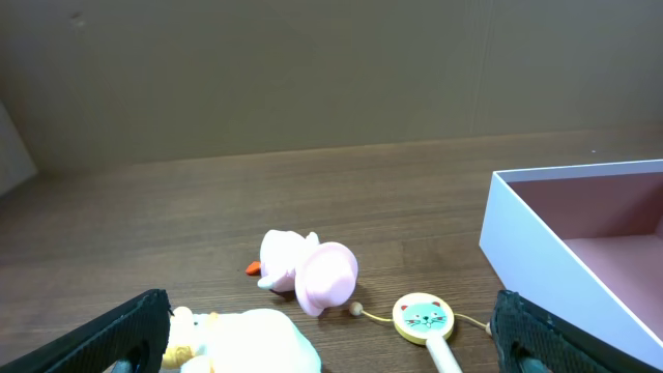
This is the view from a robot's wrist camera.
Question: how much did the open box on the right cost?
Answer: i can't tell what the box cost from a photo.

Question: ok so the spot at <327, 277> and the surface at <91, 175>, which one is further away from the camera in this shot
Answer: the surface at <91, 175>

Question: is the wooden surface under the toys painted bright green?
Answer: no, it's brown

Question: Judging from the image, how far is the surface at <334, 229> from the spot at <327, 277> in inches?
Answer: 5.4 inches

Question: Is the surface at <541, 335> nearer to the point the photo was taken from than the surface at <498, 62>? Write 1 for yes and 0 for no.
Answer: 1

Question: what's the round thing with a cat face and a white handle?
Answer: it looks like a toy rattle drum with beads on strings.

